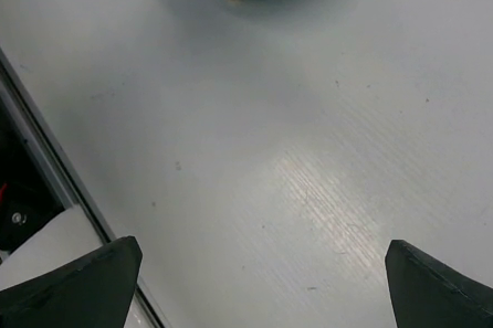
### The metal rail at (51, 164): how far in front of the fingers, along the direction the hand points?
About 21.4 centimeters along the axis.

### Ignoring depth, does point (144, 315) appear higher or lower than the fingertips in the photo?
Point (144, 315) is lower in the photo.

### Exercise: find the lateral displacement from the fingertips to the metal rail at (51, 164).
About 21.9 centimeters left, I think.

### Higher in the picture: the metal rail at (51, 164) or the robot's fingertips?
In the picture, the metal rail at (51, 164) appears higher than the robot's fingertips.

